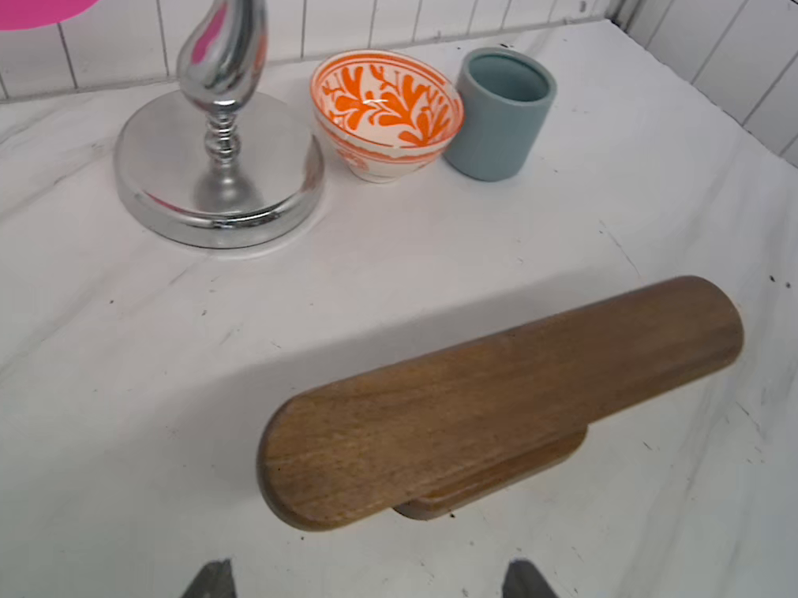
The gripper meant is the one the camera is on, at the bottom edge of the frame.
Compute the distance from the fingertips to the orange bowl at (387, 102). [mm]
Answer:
383 millimetres
